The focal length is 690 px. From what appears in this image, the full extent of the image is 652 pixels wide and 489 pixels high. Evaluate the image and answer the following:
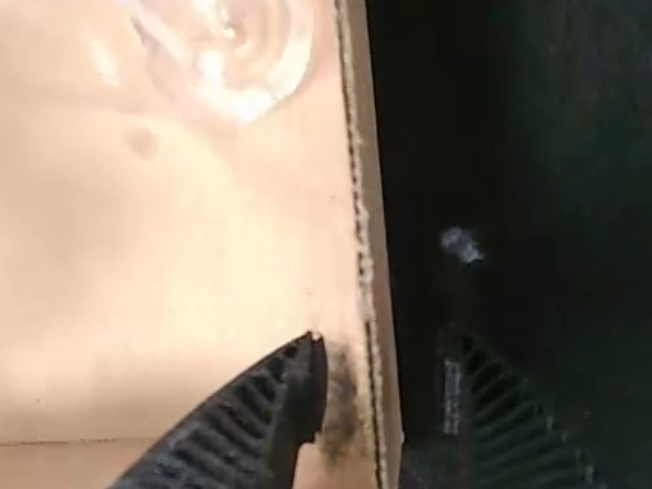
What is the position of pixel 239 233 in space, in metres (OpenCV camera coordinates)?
(-0.019, -0.002, 0.157)

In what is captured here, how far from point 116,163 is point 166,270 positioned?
0.087ft

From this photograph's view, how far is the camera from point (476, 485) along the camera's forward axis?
0.09 metres

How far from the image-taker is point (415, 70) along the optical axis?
0.474ft

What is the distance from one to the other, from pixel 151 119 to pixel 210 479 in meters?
0.09

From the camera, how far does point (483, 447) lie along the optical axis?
0.10 meters

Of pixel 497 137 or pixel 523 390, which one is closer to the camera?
pixel 523 390

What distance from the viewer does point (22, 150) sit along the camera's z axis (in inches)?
6.50

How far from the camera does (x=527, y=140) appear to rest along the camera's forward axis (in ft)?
0.47

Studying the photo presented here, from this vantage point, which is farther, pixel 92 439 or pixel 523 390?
pixel 92 439

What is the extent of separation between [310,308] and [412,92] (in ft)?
0.17

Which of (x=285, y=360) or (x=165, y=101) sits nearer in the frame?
(x=285, y=360)

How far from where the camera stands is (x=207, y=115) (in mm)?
155

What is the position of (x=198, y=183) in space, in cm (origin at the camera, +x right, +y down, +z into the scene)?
(-2.8, -1.4, 15.8)

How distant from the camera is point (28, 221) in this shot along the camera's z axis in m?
0.17

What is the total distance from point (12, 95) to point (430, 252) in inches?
3.96

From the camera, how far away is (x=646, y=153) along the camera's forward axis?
0.14 metres

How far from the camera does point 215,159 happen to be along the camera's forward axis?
0.512ft

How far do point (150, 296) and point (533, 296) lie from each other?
0.09 m

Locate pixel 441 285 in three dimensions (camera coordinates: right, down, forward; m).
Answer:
(0.025, 0.009, 0.148)

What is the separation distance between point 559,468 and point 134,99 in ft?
0.38
